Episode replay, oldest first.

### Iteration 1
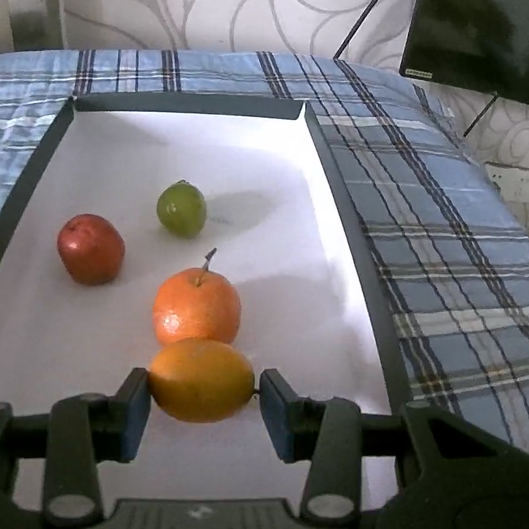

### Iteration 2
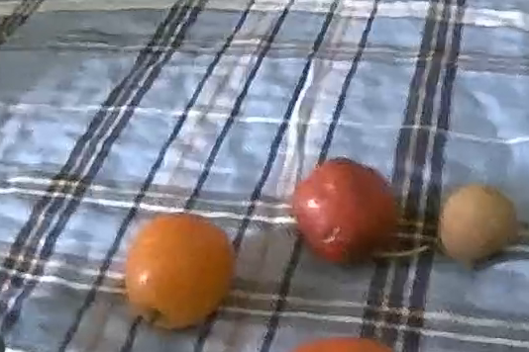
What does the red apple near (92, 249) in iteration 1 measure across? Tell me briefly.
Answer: That'd be about 31 millimetres.
